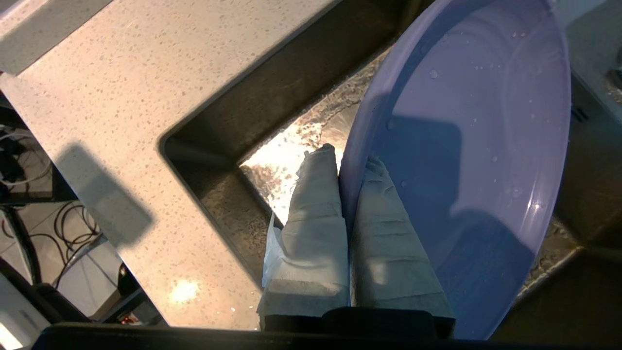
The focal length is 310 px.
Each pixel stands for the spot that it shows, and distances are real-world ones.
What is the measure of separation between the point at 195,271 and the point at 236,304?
54mm

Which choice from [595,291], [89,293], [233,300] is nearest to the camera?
[233,300]

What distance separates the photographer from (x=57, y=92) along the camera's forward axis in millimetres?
328

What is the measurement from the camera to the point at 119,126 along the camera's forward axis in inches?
12.83

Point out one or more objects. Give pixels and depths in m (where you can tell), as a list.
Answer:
- lavender plate (476, 121)
- speckled counter (145, 73): 0.328 m

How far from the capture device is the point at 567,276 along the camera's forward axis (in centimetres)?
48.7

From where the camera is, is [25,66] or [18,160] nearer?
[25,66]

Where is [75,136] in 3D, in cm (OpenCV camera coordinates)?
(-24.9, -4.1, 32.6)

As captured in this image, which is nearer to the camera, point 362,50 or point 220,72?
point 220,72

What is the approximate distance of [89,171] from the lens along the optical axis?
324 mm

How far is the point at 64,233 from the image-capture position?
43.35 inches

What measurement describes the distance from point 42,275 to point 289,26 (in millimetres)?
1336

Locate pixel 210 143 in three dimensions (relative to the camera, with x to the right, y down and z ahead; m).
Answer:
(-0.134, -0.042, 0.411)

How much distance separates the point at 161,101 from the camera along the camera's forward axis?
0.326 metres

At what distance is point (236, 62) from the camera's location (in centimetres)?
32.7

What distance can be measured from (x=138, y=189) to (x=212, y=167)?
0.127 meters

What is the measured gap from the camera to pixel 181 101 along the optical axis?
0.326m

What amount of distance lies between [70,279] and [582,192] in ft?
3.948
